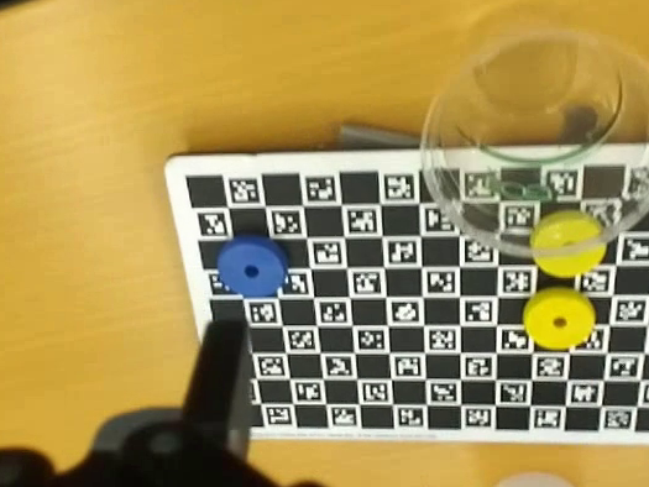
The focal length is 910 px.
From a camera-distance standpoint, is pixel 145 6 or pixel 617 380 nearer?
pixel 145 6

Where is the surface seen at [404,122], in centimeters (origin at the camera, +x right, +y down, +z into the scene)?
(4.1, -6.1, 46.0)

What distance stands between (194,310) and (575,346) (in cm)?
21.3

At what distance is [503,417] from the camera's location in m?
0.535

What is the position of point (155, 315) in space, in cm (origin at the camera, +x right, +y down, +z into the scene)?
(-10.1, 4.3, 54.3)

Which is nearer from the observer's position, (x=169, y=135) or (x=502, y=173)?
(x=502, y=173)

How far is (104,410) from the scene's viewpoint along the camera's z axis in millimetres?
586

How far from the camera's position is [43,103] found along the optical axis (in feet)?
1.578

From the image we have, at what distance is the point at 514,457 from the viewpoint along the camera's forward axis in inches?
22.07

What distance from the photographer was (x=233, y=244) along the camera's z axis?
48.4 centimetres

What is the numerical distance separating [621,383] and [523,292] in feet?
0.280

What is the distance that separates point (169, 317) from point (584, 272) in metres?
0.240

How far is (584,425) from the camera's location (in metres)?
0.531

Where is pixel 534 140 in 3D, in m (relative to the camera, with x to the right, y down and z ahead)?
(0.104, -0.051, 0.450)

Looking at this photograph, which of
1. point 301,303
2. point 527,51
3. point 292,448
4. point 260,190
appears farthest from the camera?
point 292,448

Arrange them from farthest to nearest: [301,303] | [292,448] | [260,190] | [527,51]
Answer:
[292,448]
[301,303]
[260,190]
[527,51]

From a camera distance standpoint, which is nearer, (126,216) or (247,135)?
(247,135)

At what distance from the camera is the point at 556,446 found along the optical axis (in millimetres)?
552

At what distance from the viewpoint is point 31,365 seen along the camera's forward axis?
0.575 m

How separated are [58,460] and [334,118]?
318mm

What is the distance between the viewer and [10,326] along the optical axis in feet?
1.840

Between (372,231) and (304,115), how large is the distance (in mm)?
70

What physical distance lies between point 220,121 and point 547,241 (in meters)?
0.178
